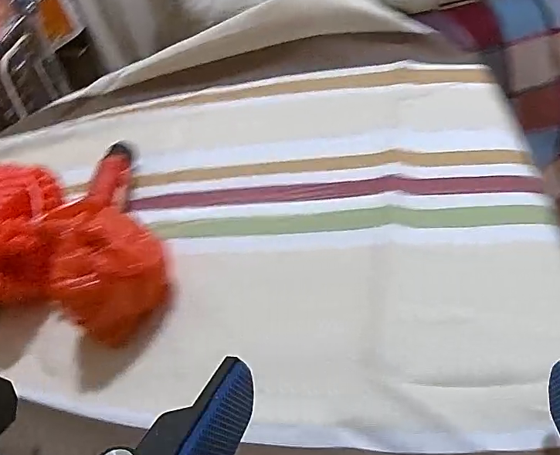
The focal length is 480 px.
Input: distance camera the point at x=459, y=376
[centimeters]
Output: 13.2
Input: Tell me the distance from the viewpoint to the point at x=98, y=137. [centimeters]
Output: 33.6
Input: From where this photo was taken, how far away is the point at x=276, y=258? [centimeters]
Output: 19.2
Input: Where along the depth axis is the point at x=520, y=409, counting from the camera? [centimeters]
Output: 11.7
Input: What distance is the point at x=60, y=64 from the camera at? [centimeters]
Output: 164.8
